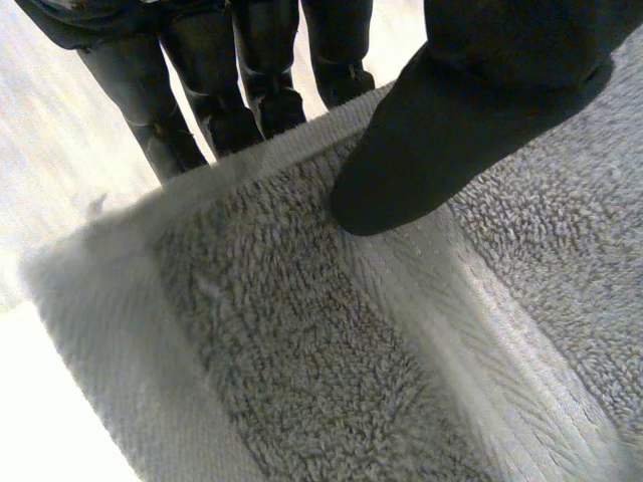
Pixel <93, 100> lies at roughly 0.537 metres from the camera.
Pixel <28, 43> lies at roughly 0.489 metres from the camera.
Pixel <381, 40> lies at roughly 0.687 metres from the camera.
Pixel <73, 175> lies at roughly 0.553 metres from the camera.
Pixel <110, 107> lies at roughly 0.546 metres from the camera.
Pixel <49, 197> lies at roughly 0.550 metres from the camera.
